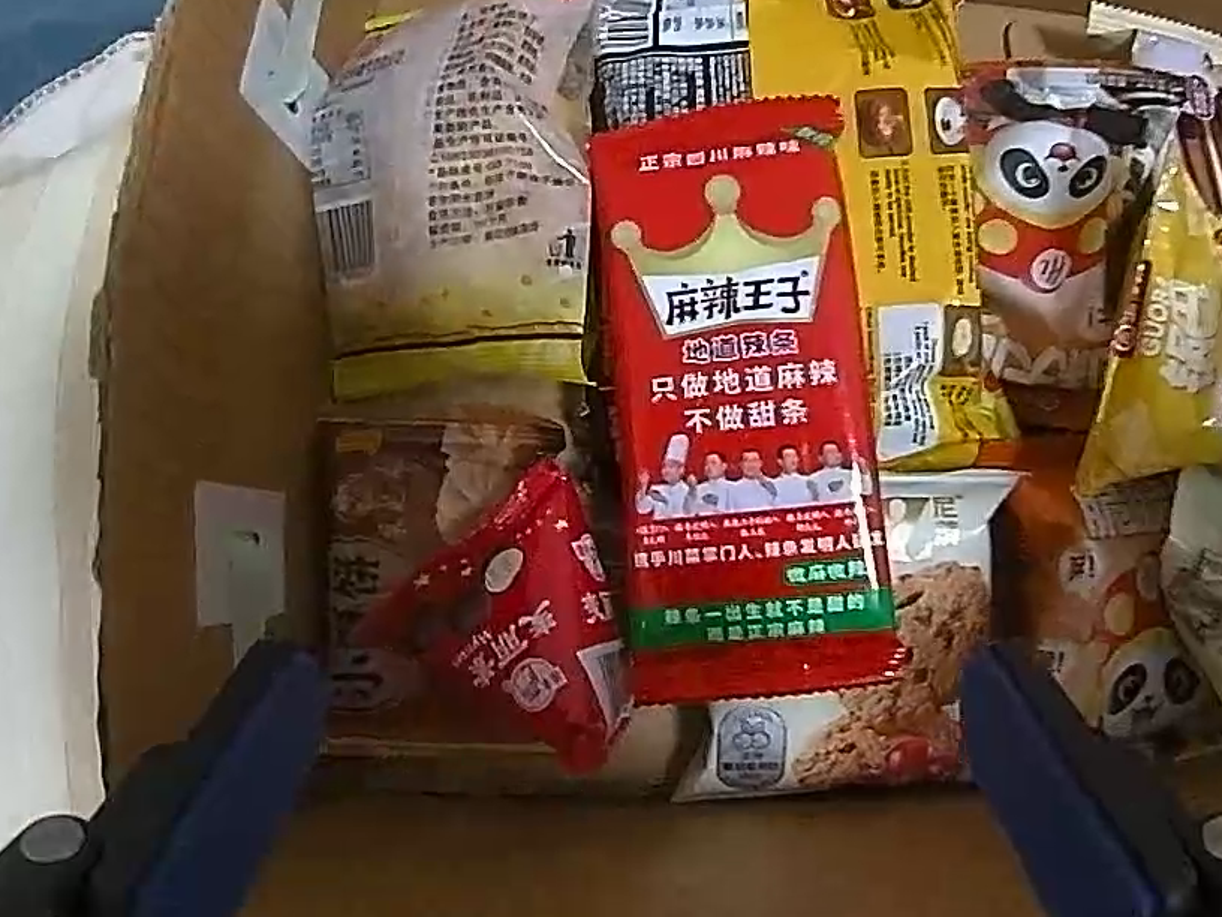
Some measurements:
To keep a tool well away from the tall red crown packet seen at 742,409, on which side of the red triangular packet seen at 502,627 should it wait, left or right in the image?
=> left
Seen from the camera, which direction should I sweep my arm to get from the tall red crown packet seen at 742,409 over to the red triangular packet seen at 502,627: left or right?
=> left
